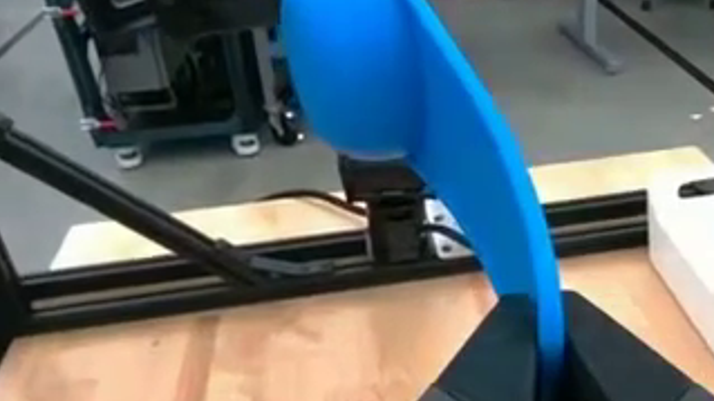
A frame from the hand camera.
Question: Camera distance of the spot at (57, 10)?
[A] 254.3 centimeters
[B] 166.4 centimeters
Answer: [A] 254.3 centimeters

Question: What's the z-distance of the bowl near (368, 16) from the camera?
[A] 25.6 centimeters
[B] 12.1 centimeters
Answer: [B] 12.1 centimeters

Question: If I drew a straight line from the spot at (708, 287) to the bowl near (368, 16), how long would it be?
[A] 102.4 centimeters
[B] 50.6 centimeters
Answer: [B] 50.6 centimeters

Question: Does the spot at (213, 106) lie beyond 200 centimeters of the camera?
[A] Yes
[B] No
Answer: [A] Yes

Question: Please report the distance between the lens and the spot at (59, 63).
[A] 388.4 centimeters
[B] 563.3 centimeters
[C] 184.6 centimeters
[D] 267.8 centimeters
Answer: [A] 388.4 centimeters

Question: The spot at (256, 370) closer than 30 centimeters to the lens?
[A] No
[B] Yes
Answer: [A] No

